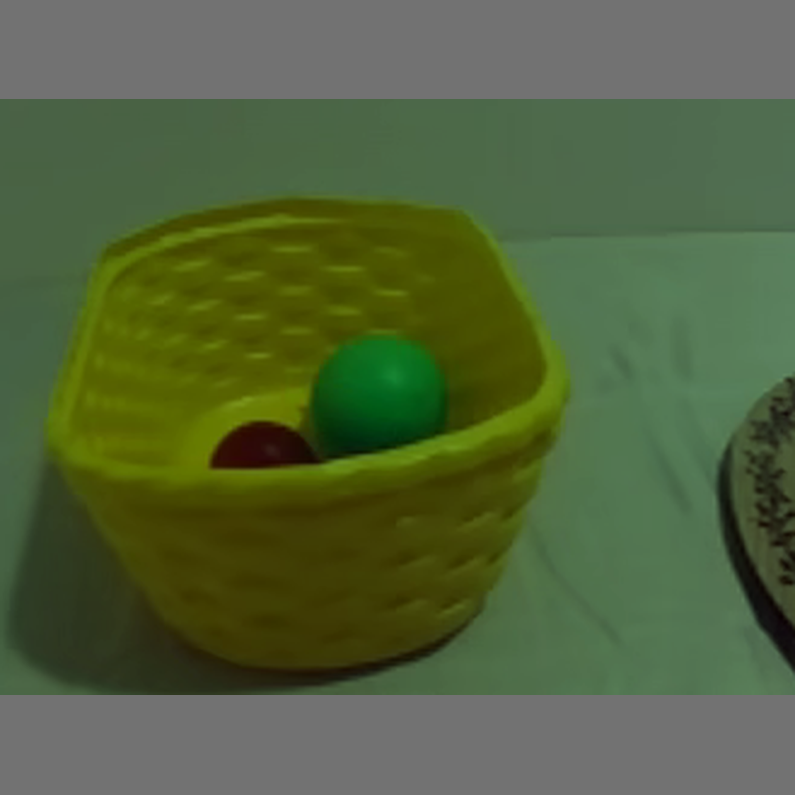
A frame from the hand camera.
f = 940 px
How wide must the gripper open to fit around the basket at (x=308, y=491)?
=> roughly 173 mm
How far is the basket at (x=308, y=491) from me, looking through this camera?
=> Looks like 282 mm.
